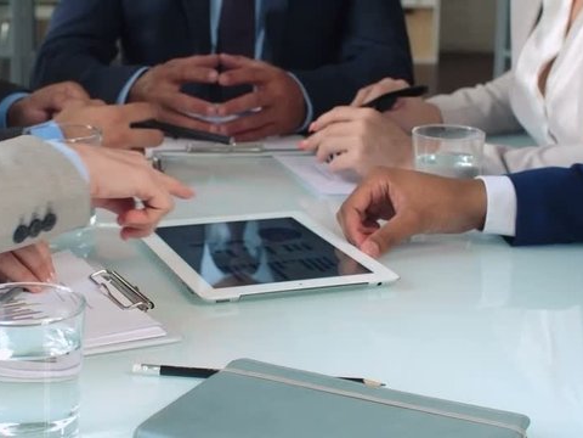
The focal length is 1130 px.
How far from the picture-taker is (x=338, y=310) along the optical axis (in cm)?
111

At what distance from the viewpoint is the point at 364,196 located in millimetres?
1367

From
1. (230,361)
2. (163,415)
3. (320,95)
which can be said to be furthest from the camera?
(320,95)

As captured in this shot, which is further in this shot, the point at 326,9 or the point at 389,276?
the point at 326,9

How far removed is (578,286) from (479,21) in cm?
774

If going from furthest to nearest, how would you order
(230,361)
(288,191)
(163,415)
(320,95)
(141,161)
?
(320,95) > (288,191) > (141,161) > (230,361) > (163,415)

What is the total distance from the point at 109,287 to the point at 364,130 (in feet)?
2.07

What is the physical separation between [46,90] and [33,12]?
2.44m

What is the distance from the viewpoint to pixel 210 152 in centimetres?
181

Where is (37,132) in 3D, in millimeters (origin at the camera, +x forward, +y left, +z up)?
(1474, 335, 114)

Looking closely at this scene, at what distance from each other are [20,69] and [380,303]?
3.15 m

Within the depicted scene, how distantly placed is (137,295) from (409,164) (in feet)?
2.12

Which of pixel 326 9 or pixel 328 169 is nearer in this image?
pixel 328 169

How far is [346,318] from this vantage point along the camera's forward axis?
1.09 meters

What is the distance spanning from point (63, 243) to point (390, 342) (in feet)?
1.49

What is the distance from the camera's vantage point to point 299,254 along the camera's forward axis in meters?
1.27

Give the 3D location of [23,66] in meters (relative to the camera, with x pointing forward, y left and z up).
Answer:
(4.04, 0.97, 0.55)

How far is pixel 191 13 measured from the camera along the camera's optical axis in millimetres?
2178

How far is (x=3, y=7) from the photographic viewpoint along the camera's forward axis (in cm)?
413

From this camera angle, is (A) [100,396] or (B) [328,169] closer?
(A) [100,396]

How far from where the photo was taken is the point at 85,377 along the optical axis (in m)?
0.93

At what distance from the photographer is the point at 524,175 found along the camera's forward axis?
141cm

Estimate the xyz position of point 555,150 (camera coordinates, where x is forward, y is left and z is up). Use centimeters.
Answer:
(160, -37, 10)
